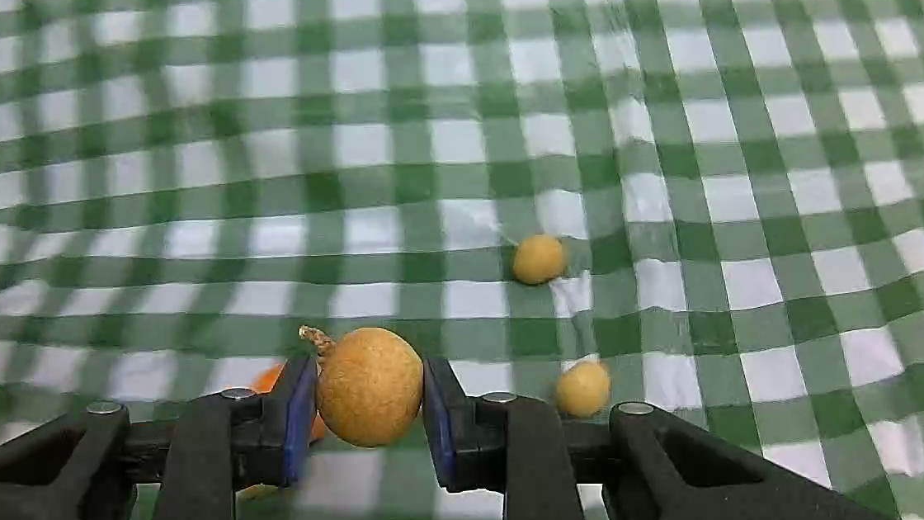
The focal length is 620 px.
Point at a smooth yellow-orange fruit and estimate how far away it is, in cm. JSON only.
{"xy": [539, 257], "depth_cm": 33.6}
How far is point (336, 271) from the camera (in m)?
0.372
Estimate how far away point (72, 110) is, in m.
0.442
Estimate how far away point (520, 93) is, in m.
0.401
